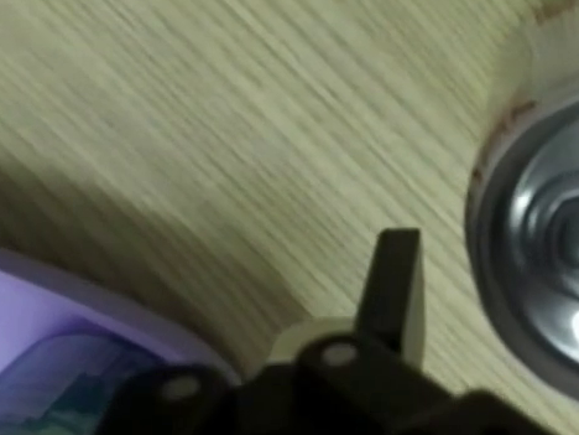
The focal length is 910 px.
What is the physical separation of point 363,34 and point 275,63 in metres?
0.024

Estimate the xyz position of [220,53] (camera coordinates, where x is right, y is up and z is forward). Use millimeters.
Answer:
(-17, 42, 239)

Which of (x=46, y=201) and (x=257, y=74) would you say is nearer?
(x=257, y=74)

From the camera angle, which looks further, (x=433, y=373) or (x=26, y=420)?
(x=433, y=373)

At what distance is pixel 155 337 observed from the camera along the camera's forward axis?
23.8 centimetres

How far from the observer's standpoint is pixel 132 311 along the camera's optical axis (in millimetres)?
249

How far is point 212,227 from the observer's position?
10.07 inches

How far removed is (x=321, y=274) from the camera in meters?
0.252

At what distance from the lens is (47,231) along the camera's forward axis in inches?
10.58

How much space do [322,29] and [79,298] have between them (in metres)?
0.089

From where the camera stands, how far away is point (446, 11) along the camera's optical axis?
0.220 meters

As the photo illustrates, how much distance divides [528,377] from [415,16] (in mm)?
104

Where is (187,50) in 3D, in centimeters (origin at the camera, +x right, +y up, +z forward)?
(-2.5, 4.3, 24.1)

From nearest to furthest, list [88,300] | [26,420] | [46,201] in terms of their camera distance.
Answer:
1. [26,420]
2. [88,300]
3. [46,201]

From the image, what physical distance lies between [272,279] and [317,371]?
0.142 metres

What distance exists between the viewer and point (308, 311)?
0.257 m

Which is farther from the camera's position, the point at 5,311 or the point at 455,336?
the point at 5,311

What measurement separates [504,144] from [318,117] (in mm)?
113

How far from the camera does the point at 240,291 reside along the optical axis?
26.1 centimetres

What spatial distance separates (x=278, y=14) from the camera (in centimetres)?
23.1

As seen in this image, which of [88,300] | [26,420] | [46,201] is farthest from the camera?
[46,201]

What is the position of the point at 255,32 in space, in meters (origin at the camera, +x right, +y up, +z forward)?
(-0.008, 0.047, 0.235)

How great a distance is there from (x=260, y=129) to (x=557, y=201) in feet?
0.417
